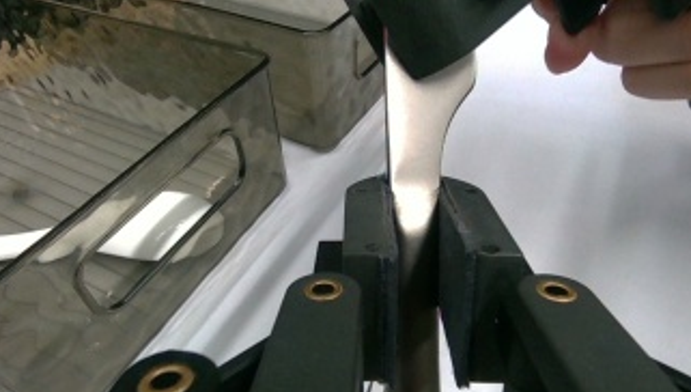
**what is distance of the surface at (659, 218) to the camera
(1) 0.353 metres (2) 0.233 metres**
(2)

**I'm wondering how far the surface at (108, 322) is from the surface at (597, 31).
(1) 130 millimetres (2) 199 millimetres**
(2)

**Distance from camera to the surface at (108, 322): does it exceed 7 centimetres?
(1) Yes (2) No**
(1)

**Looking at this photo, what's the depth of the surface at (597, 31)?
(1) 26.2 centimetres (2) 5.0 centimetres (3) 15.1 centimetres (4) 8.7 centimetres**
(3)

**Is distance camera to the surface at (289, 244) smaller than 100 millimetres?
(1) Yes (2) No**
(2)

